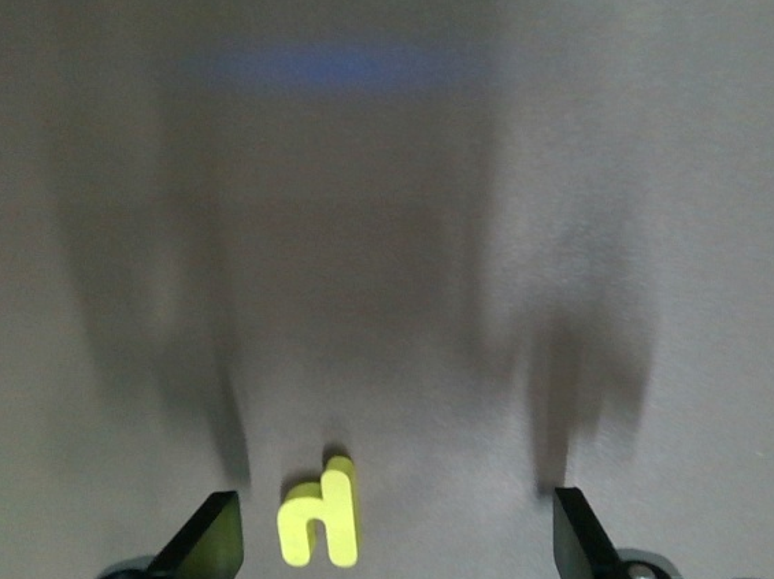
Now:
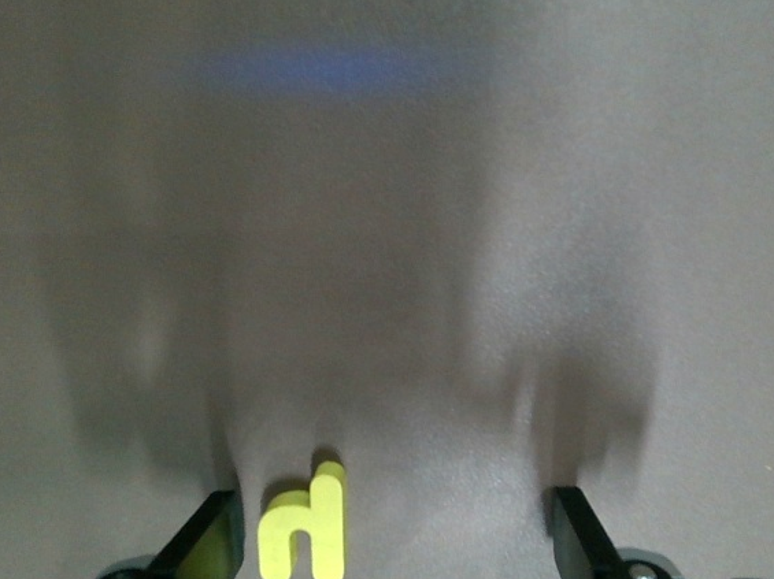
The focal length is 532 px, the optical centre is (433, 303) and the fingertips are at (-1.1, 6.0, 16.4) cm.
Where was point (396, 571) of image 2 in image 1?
[406, 552]
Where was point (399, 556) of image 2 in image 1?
[408, 538]
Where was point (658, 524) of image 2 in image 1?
[651, 508]
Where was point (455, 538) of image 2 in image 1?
[459, 523]
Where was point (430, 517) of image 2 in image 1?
[435, 504]
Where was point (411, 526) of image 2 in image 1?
[418, 512]
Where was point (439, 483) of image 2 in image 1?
[441, 474]
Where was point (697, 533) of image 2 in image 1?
[691, 518]
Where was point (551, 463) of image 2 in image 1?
[546, 447]
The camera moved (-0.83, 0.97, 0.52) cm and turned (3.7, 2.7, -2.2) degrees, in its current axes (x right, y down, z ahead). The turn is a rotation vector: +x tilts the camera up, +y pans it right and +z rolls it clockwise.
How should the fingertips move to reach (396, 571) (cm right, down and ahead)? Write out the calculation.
Match in image 1: (406, 552)
Lens distortion: small
Without the rotation = (406, 552) rotated by (-3.7, -2.7, 2.2) degrees = (369, 595)
Shift in x = 369 - 396 = -27 px
Pixels from centre = 369 - 433 = -64 px
Depth = (focal length × move right - pixels from centre × move ahead) / shift = (532 × (-0.83) - (-64) × 0.52) / (-27) = (-441.56 - (-33.28)) / (-27) = -408.28 / (-27) = 15.1 cm
Right of the camera = (x - centre x) × depth / focal length = (396 - 433) × 15.1 / 532 = -1.1 cm
Down from the camera = (y - centre y) × depth / focal length = (571 - 303) × 15.1 / 532 = 7.6 cm
From the fingertips = (right, down, depth) - fingertips = (-1.1, 7.6, 15.1) - (-1.1, 6.0, 16.4) = (0.0, 1.6, -1.3) cm
Between the fingers? maybe
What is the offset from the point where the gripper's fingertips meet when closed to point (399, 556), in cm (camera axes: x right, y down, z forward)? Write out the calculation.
Match in image 1: (408, 538)
Lens distortion: small
Without the rotation = (408, 538) rotated by (-3.7, -2.7, 2.2) degrees = (372, 580)
Shift in x = 372 - 399 = -27 px
Pixels from centre = 372 - 433 = -61 px
Depth = (focal length × move right - pixels from centre × move ahead) / shift = (532 × (-0.83) - (-61) × 0.52) / (-27) = (-441.56 - (-31.72)) / (-27) = -409.84 / (-27) = 15.2 cm
Right of the camera = (x - centre x) × depth / focal length = (399 - 433) × 15.2 / 532 = -1.0 cm
Down from the camera = (y - centre y) × depth / focal length = (556 - 303) × 15.2 / 532 = 7.2 cm
From the fingertips = (right, down, depth) - fingertips = (-1.0, 7.2, 15.2) - (-1.1, 6.0, 16.4) = (0.1, 1.2, -1.2) cm
Between the fingers? maybe
